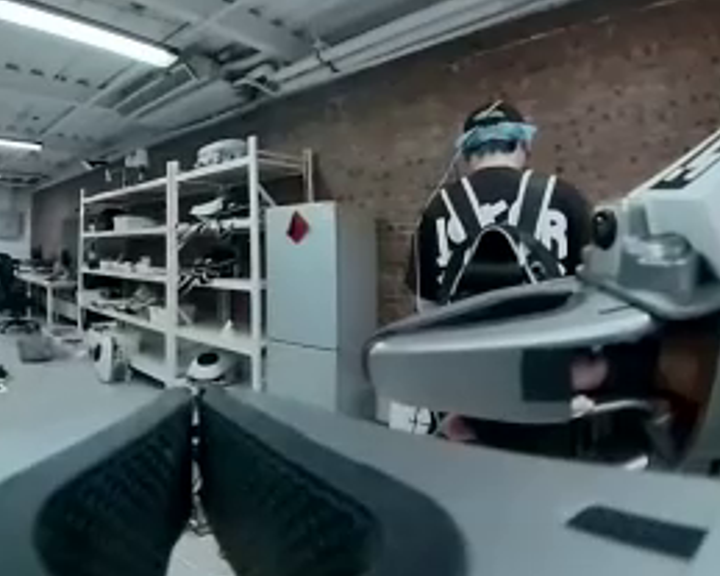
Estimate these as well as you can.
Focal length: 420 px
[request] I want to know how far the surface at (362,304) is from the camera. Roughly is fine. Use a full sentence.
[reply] In this image, the depth of the surface at (362,304) is roughly 9 feet.
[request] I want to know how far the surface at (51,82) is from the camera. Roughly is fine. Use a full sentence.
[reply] In this image, the depth of the surface at (51,82) is roughly 9 feet.
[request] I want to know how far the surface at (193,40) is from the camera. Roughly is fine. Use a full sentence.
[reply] In this image, the depth of the surface at (193,40) is roughly 8 feet.
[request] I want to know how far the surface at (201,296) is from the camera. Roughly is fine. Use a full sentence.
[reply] In this image, the depth of the surface at (201,296) is roughly 12 feet.
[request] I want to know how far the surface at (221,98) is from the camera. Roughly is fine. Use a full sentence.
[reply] In this image, the depth of the surface at (221,98) is roughly 10 feet.
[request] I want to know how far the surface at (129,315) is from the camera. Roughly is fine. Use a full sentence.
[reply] In this image, the depth of the surface at (129,315) is roughly 12 feet.
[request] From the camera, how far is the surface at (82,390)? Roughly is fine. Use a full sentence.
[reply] The camera is separated from the surface at (82,390) by 10 feet.
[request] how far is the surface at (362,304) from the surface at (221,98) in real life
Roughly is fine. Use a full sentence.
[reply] The Euclidean distance from the surface at (221,98) to the surface at (362,304) measures 7 feet.
